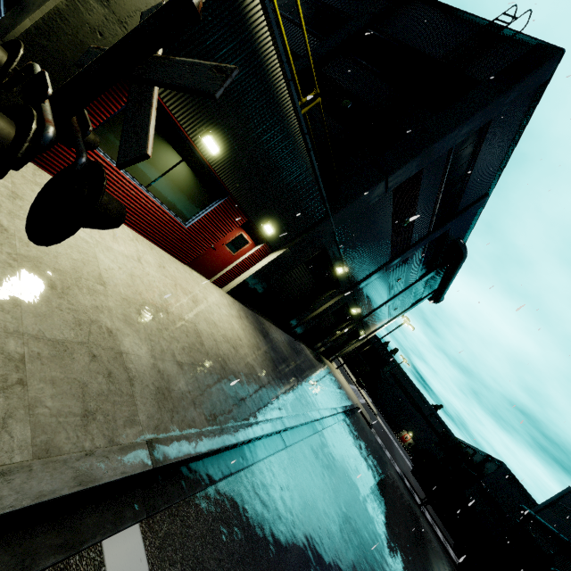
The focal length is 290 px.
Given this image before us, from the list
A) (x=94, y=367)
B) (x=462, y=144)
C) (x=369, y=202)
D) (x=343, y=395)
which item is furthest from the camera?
(x=343, y=395)

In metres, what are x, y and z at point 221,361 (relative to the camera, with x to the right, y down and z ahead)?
(-1.52, 1.82, 6.80)

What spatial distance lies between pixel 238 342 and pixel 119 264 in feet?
14.2

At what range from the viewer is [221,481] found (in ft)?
15.2

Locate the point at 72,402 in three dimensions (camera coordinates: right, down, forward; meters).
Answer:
(-2.21, 1.22, 2.96)

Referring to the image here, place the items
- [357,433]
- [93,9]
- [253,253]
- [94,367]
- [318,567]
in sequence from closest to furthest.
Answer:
1. [94,367]
2. [93,9]
3. [318,567]
4. [253,253]
5. [357,433]

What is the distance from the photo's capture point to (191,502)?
3.85 m

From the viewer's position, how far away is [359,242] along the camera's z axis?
13898mm

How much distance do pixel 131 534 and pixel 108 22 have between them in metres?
6.58

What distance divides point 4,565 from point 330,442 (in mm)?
11783

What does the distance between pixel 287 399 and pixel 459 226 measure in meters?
17.4

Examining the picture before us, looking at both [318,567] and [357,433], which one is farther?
[357,433]

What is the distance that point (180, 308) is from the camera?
6.64 metres

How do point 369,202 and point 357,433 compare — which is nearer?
point 369,202

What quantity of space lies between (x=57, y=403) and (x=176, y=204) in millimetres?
5640

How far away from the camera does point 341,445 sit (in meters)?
13.4

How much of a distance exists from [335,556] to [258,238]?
8794 millimetres

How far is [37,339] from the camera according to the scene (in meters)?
3.05

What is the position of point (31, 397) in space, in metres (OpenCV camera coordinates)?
(-2.35, 1.04, 2.65)

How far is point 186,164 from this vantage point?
6719 millimetres

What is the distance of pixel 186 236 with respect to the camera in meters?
8.20

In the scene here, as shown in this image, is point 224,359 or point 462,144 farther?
point 462,144

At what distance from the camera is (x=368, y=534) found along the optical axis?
9.12 meters
